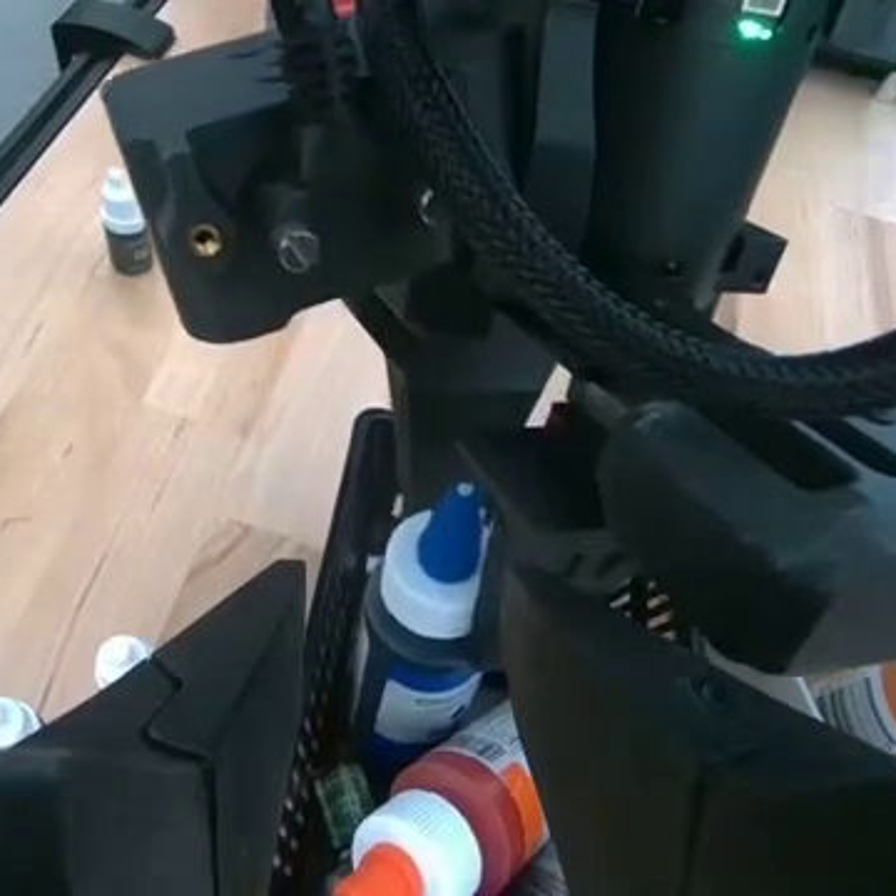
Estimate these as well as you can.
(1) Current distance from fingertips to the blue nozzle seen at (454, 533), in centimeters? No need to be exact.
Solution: 6cm
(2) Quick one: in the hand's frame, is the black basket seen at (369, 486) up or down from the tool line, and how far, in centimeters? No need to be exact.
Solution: down 4cm
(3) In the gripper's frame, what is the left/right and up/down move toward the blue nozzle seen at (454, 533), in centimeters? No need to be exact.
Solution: right 1cm, down 2cm
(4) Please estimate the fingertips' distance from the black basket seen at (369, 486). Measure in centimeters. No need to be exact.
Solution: 15cm
